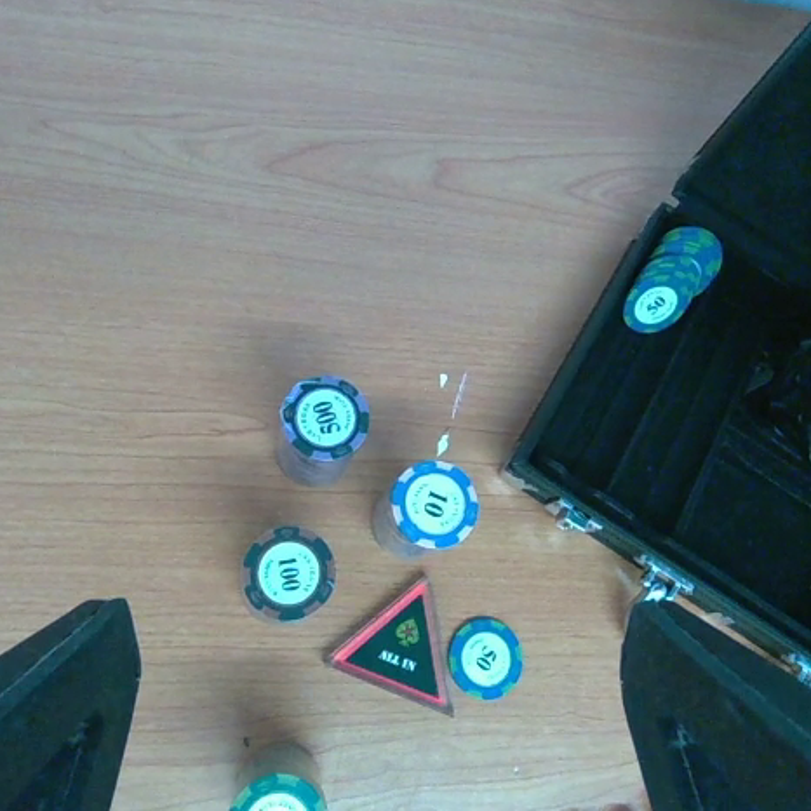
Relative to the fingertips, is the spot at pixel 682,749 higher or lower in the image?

lower

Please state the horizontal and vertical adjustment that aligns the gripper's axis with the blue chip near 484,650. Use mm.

right by 55, down by 198

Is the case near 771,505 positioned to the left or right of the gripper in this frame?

right

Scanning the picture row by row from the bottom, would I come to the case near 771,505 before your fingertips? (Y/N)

N

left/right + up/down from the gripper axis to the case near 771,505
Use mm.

right by 231, down by 154

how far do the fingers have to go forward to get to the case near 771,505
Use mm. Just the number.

265

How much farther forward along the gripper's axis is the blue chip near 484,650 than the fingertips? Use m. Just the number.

0.195

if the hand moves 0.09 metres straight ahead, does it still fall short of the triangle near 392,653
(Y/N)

Y

